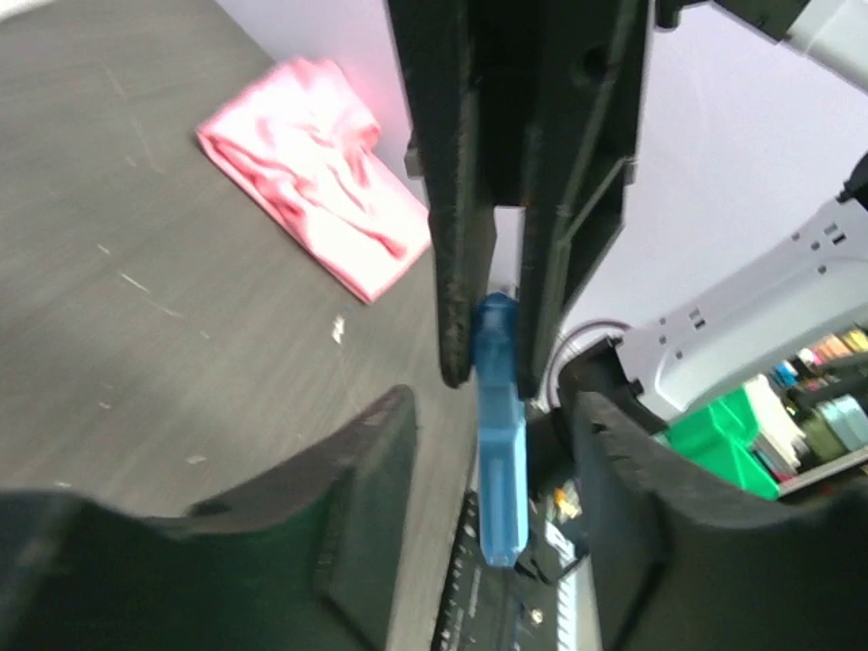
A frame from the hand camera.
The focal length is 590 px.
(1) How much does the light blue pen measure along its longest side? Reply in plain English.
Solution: It's about 7.6cm long.
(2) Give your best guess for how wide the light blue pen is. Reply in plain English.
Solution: 1.2cm
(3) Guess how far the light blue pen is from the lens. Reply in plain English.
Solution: Depth: 15.6cm.
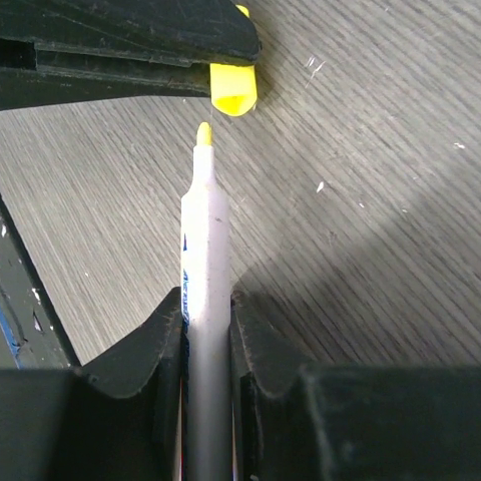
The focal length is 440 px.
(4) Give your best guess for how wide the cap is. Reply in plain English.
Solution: 1.3cm
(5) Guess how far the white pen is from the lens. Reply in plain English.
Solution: Depth: 10.8cm.
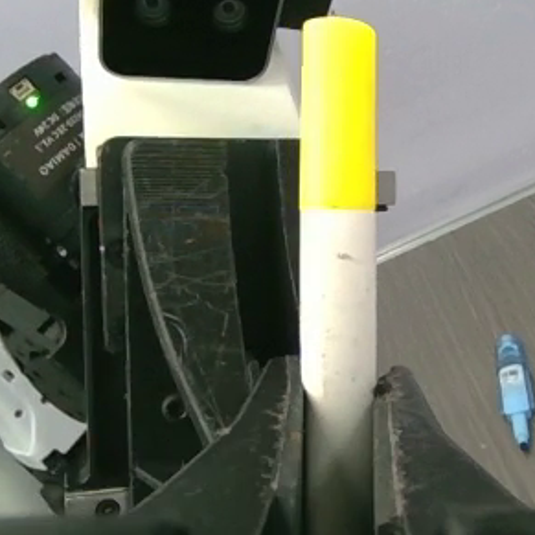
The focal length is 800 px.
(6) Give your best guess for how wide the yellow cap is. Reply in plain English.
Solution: 1.2cm
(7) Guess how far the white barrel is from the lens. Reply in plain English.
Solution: Depth: 12.4cm.
